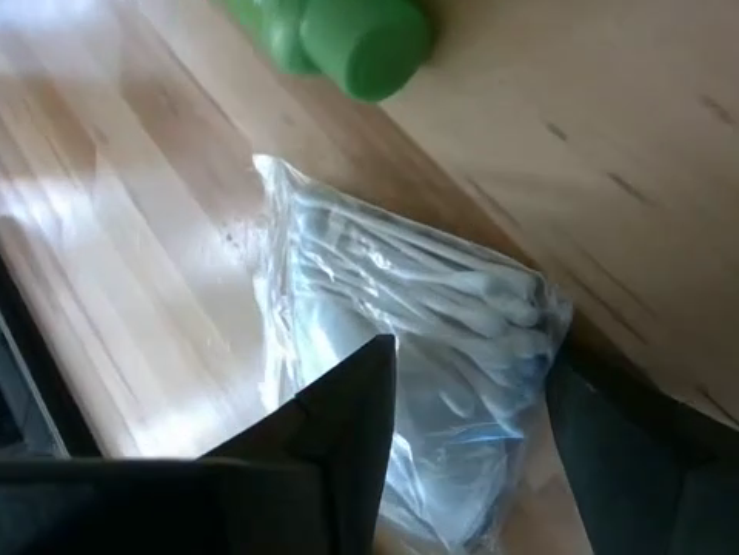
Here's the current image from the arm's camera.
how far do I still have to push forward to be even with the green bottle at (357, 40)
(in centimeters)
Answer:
0.6
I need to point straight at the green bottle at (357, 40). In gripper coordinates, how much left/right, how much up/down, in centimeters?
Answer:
left 2.3, up 6.6
